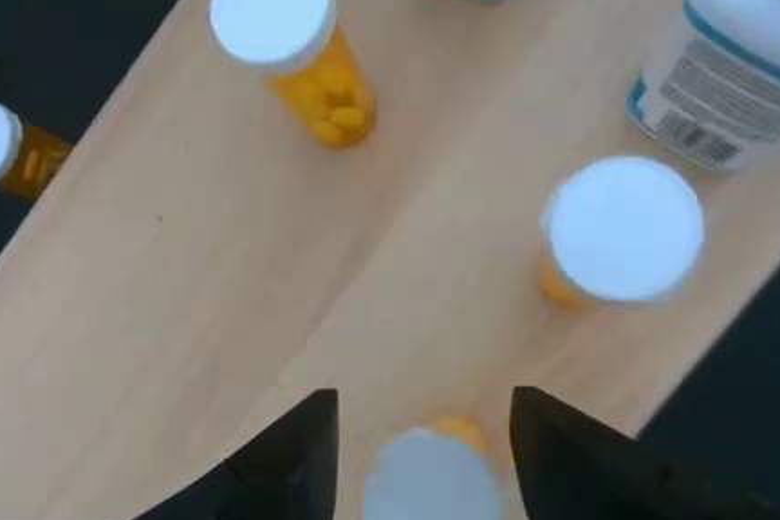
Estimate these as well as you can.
How far apart are the fingertips and the round white cap seen at (430, 508)? Looks like 1.8 cm.
How far must I translate sideways so my jaws align with the white bottle seen at (775, 44)? 6.1 cm right or so.
how far ahead along the gripper direction is the white bottle seen at (775, 44) 1.5 cm.
